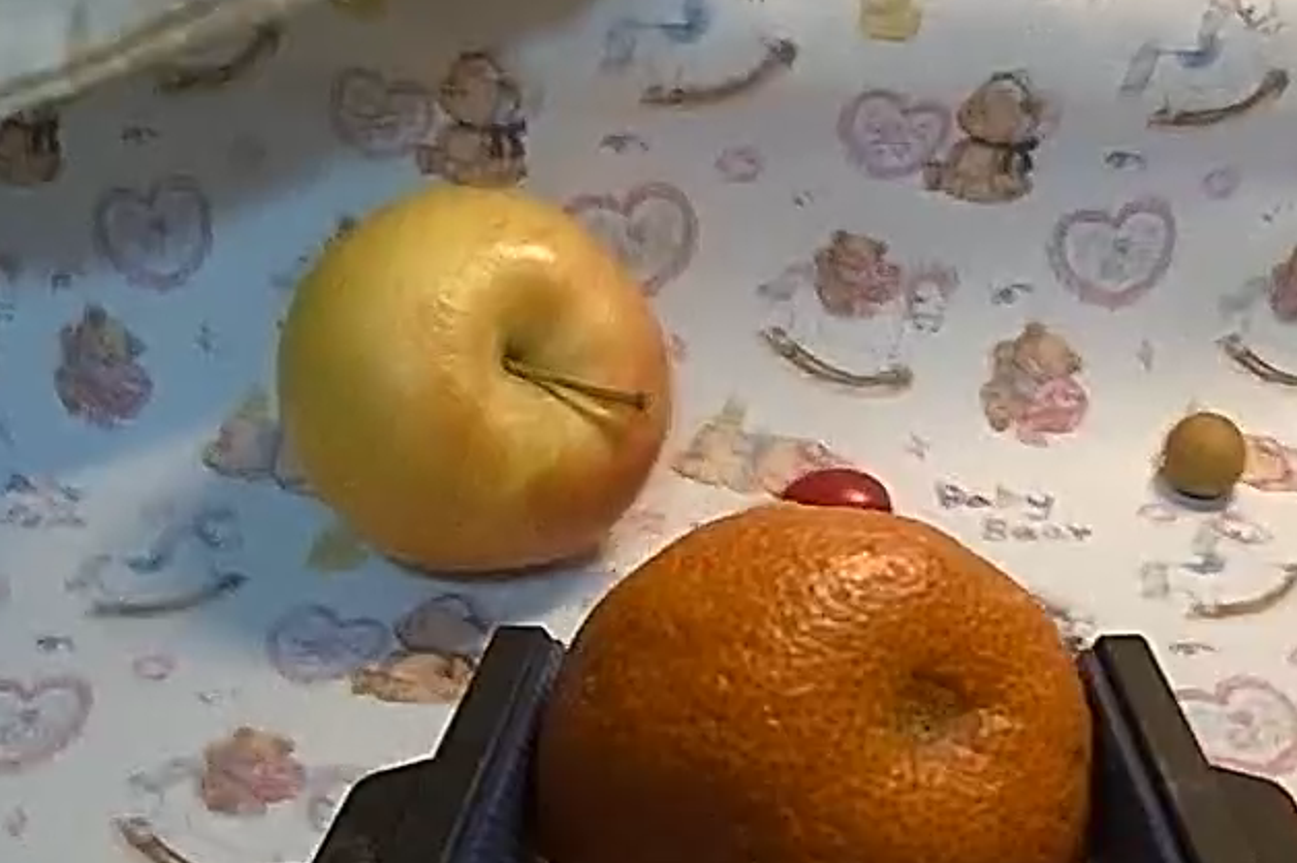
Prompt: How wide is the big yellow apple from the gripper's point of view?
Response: 87 millimeters.

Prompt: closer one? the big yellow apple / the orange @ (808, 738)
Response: The orange.

